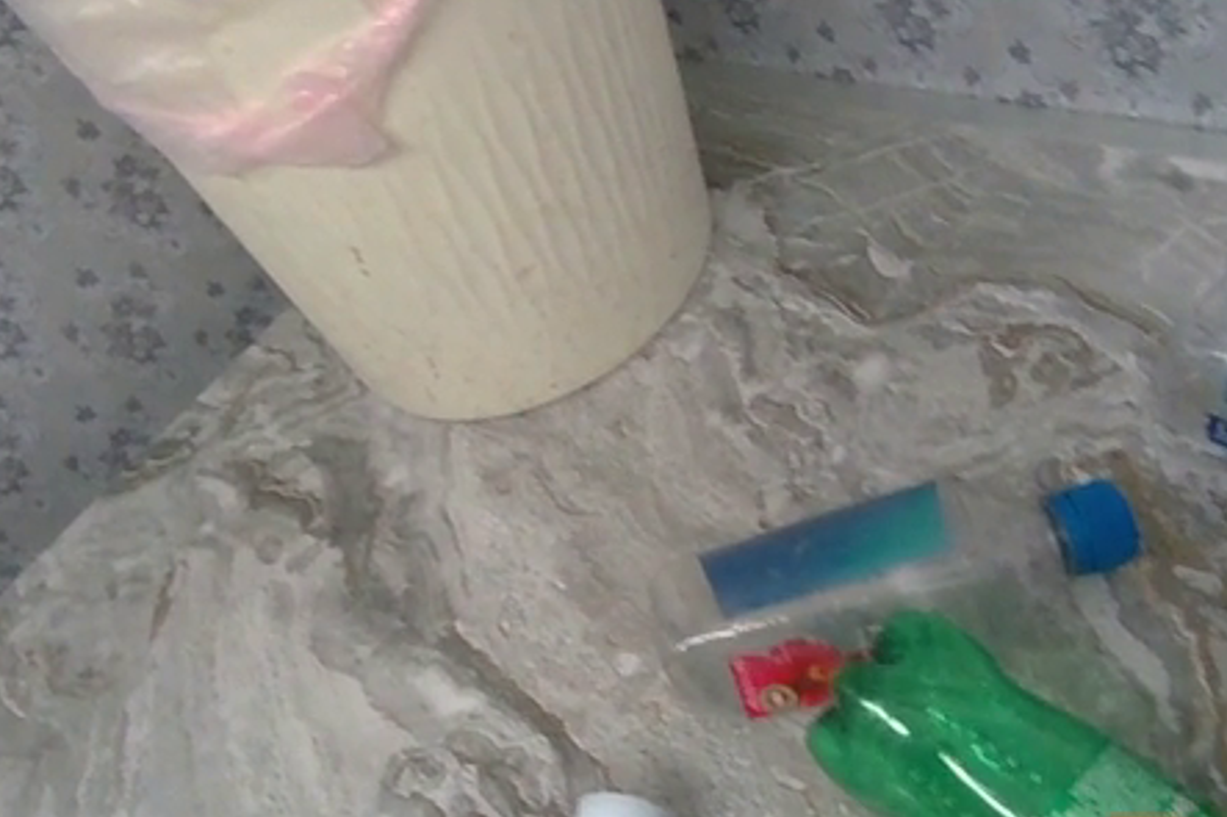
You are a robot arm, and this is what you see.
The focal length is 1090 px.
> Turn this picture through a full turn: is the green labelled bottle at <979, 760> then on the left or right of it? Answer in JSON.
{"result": "right"}
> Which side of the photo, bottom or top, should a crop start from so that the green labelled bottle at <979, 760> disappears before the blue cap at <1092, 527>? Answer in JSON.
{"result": "bottom"}
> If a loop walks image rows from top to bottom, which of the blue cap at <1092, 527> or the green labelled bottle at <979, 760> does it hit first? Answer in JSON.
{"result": "the blue cap"}
